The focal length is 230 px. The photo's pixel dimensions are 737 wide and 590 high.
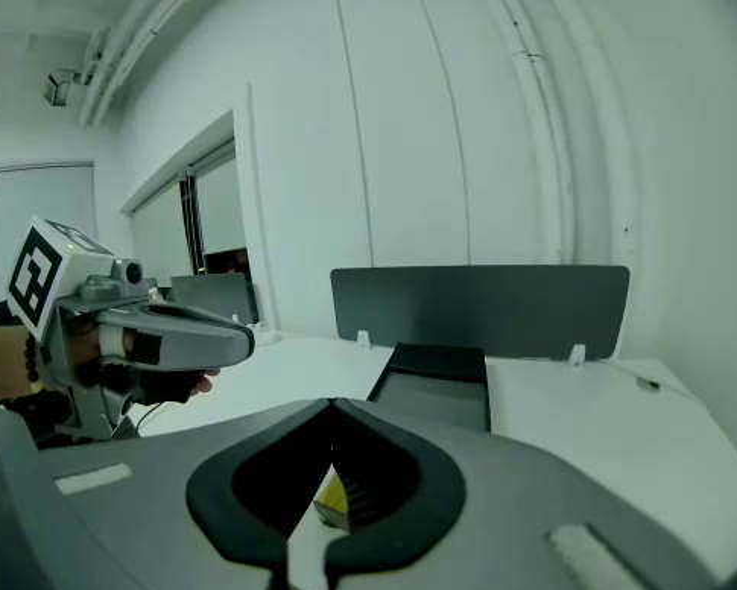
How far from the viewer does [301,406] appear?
9.9cm

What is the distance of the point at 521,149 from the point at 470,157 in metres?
0.148

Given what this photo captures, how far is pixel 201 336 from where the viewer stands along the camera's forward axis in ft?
0.394

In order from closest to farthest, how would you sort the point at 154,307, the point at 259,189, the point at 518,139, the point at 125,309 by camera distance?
the point at 125,309 < the point at 154,307 < the point at 518,139 < the point at 259,189

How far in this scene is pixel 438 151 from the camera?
0.604 m

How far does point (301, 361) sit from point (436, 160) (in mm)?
719

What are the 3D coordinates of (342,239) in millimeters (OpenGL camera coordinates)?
(-87, 192, -777)

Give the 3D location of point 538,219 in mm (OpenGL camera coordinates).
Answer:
(477, 201, -562)

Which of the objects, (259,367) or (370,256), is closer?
(259,367)

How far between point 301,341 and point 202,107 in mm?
1345

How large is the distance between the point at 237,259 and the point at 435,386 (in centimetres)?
127.9

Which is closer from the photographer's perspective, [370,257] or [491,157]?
[491,157]

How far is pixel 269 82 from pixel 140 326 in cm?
111.0

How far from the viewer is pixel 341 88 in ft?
2.050

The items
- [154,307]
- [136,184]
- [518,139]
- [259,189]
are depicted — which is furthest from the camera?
[136,184]

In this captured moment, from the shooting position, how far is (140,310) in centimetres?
11.8

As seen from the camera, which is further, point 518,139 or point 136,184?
point 136,184

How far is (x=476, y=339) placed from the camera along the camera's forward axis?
595 millimetres

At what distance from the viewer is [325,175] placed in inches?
28.93

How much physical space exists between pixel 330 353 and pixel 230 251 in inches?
40.07

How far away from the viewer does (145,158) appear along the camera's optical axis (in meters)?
1.139

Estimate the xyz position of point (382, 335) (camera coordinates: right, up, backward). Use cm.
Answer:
(4.2, -12.2, -69.5)

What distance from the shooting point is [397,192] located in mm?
679
